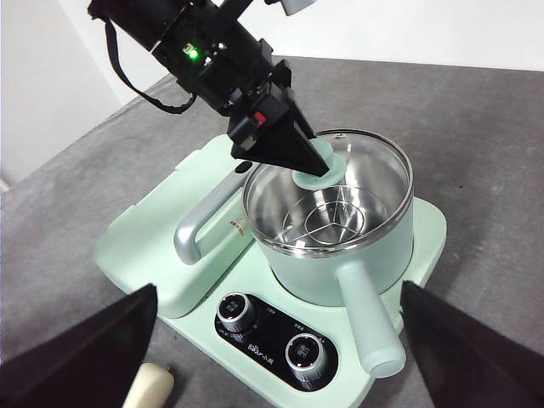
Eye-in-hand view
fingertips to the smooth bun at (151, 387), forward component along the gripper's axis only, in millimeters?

The smooth bun at (151, 387): 185 mm.

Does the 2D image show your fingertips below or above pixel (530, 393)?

The fingertips appear above pixel (530, 393) in the 2D image.

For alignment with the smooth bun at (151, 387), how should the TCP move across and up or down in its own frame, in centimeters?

The in-plane displacement from the gripper axis to the smooth bun at (151, 387) amounts to 12.6 cm left and 23.5 cm down.

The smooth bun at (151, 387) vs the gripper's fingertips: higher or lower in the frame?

The smooth bun at (151, 387) is lower in the frame.

